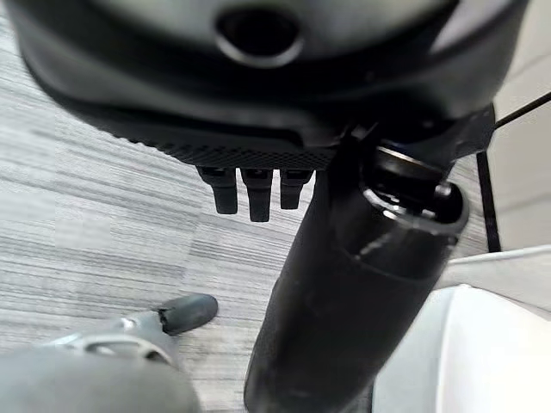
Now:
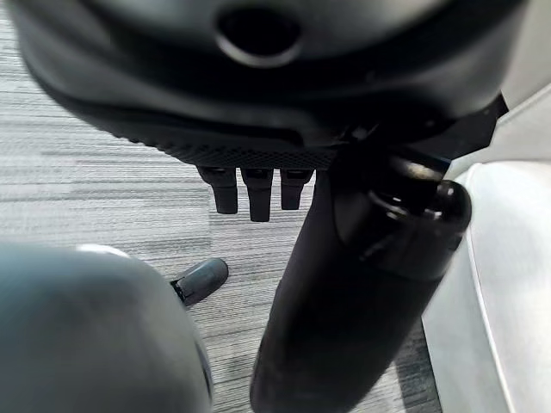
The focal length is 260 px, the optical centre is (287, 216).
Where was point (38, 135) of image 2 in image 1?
[34, 110]
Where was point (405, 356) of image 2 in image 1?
out of view
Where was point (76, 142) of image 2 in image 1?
[73, 129]
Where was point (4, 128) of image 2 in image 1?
[0, 92]
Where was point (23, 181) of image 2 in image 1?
[3, 155]
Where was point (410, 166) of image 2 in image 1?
moved
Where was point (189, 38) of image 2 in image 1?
on the gripper
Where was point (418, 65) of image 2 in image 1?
on the gripper
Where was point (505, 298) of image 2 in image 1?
out of view
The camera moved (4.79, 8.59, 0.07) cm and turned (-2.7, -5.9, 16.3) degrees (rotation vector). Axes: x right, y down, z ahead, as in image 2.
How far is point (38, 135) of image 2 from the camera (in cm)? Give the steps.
Match in image 1: (34, 110)
Lens distortion: small
With the camera's turn undone = (34, 110) rotated by (2.7, 5.9, -16.3) degrees = (60, 173)
Shift in y = 173 - 135 = 38 px
Pixels from centre = 173 - 216 = -43 px
Depth = (focal length × move down - pixels from centre × move ahead) / shift = (260 × 8.59 - (-43) × 0.07) / 38 = (2233.4 - (-3.01)) / 38 = 2236.41 / 38 = 58.9 cm
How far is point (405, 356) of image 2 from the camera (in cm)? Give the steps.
Match in image 1: out of view, so can't triangulate
Depth by eye ≈ 61.0 cm
